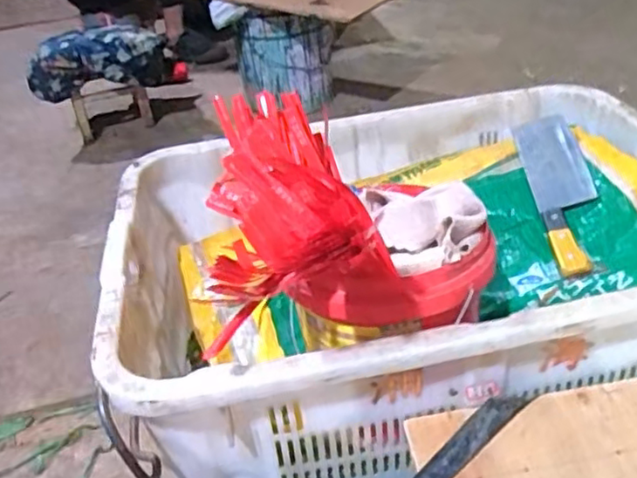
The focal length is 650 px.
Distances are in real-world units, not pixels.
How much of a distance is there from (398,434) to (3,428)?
0.65m

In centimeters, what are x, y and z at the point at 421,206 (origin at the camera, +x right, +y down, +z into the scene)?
(9.2, -2.9, 57.5)

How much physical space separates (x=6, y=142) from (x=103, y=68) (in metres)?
0.45

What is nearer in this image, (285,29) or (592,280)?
(592,280)

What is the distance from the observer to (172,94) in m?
1.95

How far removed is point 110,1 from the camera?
88.10 inches

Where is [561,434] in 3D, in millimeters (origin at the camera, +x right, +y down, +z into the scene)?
(209, 169, 555)

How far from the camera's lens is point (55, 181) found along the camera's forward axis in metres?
1.51

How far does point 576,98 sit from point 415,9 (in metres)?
1.50

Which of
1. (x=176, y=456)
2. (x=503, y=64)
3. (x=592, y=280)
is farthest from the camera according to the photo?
(x=503, y=64)

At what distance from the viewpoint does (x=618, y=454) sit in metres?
0.53

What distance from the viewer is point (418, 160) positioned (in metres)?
0.93

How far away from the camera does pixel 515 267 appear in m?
0.74

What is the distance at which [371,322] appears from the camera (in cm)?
55.8

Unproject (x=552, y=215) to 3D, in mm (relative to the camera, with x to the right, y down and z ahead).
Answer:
(260, -26, 716)

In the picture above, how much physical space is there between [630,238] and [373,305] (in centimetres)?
32.8

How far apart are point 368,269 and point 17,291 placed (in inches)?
35.54

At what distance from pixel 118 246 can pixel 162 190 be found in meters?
0.19

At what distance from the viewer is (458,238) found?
1.823 feet

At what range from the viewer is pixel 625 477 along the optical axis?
51.5 cm

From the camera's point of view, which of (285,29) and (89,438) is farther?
(285,29)

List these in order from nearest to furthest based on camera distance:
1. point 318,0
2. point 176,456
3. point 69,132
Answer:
point 176,456, point 318,0, point 69,132
